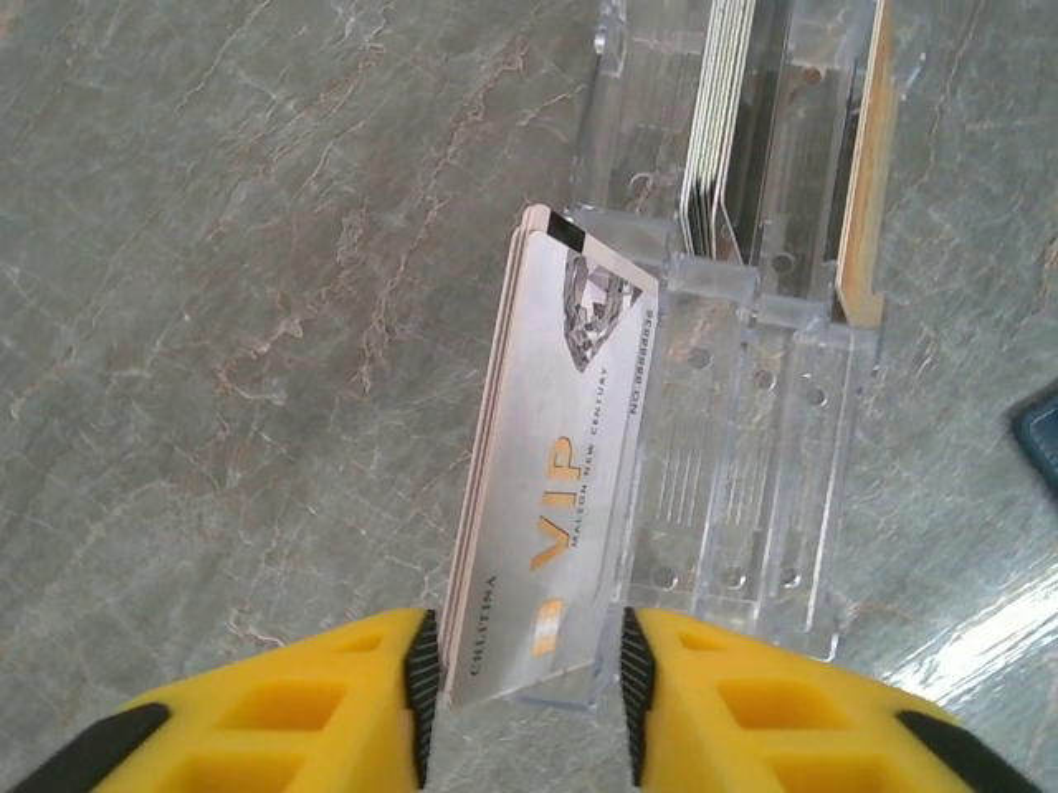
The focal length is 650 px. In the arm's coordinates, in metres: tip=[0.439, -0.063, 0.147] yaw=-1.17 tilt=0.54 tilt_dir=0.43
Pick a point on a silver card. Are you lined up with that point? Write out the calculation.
Silver card: at (564, 479)
Spot straight below the gripper: (534, 592)
Offset right in the image: about 0.005 m
Offset up in the image: about 0.021 m
Image right, in the arm's axes = (cos(yaw), sin(yaw)) = (cos(-1.17), sin(-1.17)) = (0.390, -0.921)
Image up, in the arm's axes = (-sin(yaw), cos(yaw)) = (0.921, 0.390)
Move = offset right * image right + offset up * image up = 0.005 * (0.390, -0.921) + 0.021 * (0.921, 0.390) = (0.021, 0.004) m
New position = tip + move = (0.439, -0.063) + (0.021, 0.004) = (0.460, -0.059) m
Distance to move = sqrt(0.021^2 + 0.004^2) = 0.021 m
Lined up (within 0.02 m)? 0.021 >= 0.02, so no
